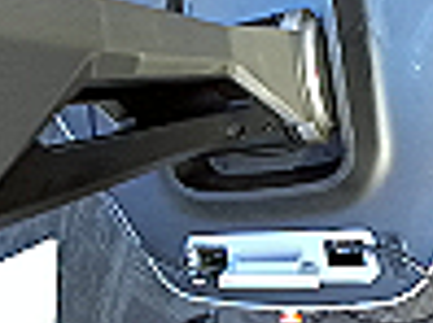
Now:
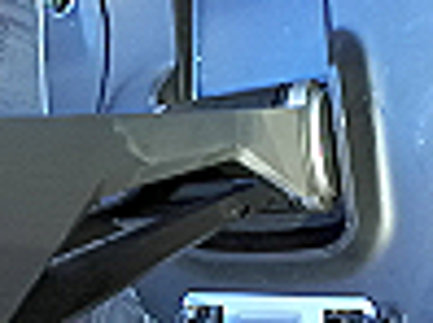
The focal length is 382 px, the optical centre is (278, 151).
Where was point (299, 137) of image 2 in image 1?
[294, 62]
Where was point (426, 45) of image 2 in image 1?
out of view
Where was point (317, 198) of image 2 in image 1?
[312, 124]
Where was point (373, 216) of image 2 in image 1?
[371, 146]
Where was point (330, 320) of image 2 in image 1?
[330, 251]
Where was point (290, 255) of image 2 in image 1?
[286, 189]
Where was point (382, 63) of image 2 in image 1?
out of view
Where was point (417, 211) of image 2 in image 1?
[414, 141]
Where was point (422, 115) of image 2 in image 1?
[418, 42]
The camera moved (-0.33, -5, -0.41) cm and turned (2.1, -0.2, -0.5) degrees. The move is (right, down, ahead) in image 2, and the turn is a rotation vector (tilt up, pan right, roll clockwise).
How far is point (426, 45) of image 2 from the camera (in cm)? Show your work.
In image 1: out of view, so can't triangulate
Depth by eye ≈ 33.7 cm
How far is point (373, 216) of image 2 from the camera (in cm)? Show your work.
In image 1: (371, 146)
Lens distortion: small
Without the rotation = (371, 146) rotated by (-2.1, 0.2, 0.5) degrees = (372, 161)
Disparity in y = 161 - 216 = -55 px
Pixels from centre = 161 - 151 = 10 px
Depth = (focal length × move down - pixels from centre × move ahead) / disparity = (382 × (-5) - 10 × (-0.41)) / (-55) = (-1910 - (-4.1)) / (-55) = -1905.9 / (-55) = 34.7 cm
